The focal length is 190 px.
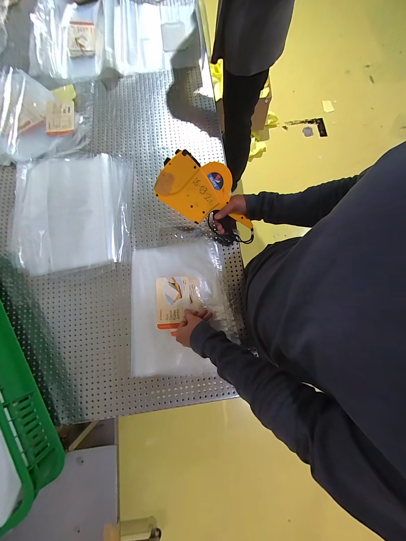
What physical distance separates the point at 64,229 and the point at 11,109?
44.4 cm

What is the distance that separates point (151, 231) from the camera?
0.531m

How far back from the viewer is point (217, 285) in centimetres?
48.8

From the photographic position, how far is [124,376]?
46.4 centimetres

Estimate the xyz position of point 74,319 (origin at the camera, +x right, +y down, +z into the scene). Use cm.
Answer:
(-33.4, 12.6, 48.6)

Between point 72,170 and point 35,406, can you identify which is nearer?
point 35,406

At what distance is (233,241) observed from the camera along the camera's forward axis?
53.2 cm

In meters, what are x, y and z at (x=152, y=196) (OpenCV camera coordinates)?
(-0.149, -0.215, 0.547)

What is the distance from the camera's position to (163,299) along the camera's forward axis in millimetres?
482

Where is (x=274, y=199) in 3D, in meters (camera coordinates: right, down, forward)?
(0.176, -0.176, 0.460)

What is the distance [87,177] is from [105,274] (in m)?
0.272

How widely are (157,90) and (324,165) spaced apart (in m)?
1.765

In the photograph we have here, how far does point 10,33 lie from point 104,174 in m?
0.650

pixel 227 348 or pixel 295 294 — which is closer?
pixel 295 294

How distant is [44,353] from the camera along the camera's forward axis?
0.466 m

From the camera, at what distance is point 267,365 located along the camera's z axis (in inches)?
13.09

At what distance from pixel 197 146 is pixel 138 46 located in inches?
15.39

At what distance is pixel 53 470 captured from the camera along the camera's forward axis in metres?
0.395

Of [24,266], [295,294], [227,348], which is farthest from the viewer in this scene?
[24,266]

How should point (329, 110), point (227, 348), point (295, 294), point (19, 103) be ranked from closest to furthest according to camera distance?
point (295, 294) → point (227, 348) → point (19, 103) → point (329, 110)

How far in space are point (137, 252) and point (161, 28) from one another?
2.707ft

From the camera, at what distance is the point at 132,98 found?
2.045ft

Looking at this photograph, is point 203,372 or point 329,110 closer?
point 203,372
